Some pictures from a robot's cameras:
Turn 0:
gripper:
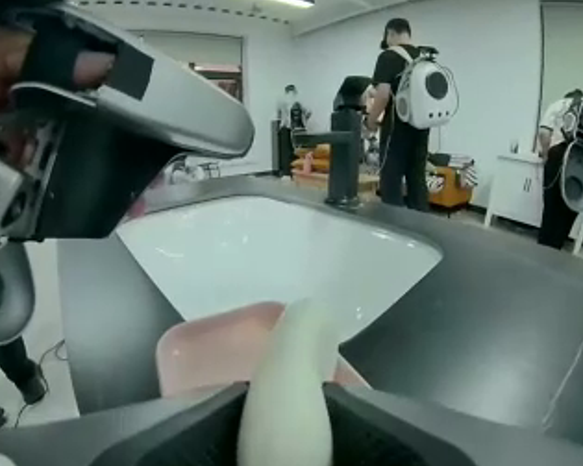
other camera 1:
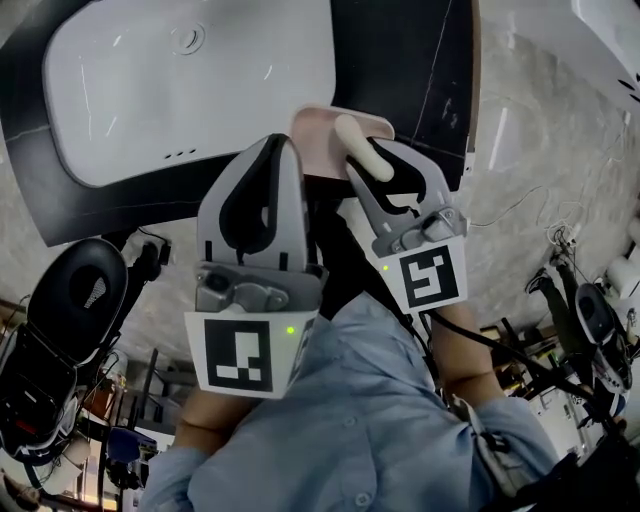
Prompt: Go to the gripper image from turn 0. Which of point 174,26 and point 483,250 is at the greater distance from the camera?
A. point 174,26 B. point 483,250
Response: A

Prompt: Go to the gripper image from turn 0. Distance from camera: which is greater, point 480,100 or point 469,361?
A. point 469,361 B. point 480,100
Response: B

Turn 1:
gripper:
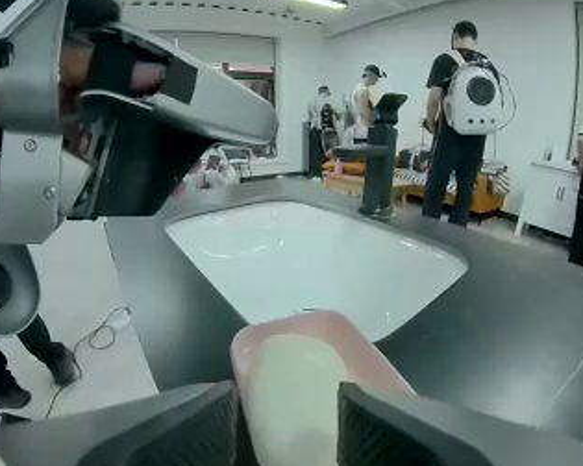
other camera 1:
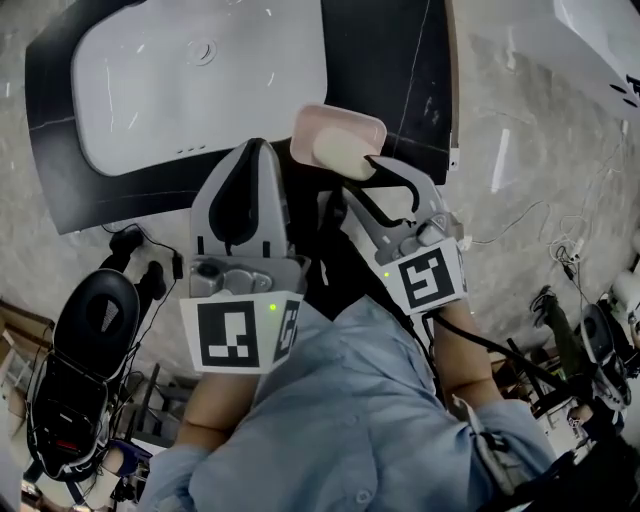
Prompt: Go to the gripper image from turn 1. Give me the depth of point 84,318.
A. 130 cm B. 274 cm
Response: A

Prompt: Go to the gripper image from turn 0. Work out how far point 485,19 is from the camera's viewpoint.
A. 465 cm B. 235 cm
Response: B

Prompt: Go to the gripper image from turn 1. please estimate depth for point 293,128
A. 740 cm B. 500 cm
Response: B

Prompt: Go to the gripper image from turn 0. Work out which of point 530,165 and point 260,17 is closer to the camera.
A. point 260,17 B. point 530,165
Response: B

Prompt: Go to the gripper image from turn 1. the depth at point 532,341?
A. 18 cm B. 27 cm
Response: A

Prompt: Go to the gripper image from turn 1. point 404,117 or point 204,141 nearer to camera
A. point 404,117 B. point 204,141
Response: B

